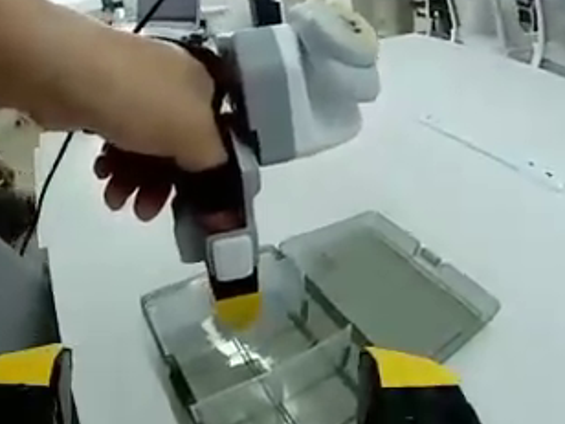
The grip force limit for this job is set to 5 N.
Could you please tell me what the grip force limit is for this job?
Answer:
The grip force limit for this job is 5 N.
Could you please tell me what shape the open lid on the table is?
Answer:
Roughly rectangular
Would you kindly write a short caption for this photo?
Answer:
A hand holds a gripper with a yellow tip over an open, clear compartment box on a white table.
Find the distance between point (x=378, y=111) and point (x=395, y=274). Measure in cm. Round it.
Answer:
40 cm
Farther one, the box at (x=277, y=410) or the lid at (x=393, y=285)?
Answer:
The lid
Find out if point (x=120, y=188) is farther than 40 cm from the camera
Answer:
Nope
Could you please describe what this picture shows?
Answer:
A person's hand is holding a grey and black device with a yellow tip above an open, divided transparent box on a white table, with two more yellow-topped black gripper tips at the bottom edge.
